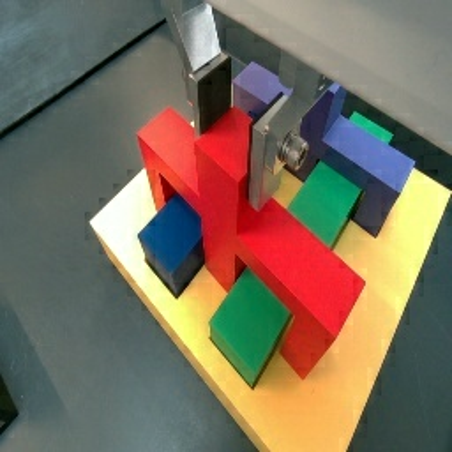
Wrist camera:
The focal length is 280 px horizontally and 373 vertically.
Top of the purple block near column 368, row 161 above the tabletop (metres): 0.096
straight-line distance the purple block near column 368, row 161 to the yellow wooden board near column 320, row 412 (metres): 0.138
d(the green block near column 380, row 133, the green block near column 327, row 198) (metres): 0.079
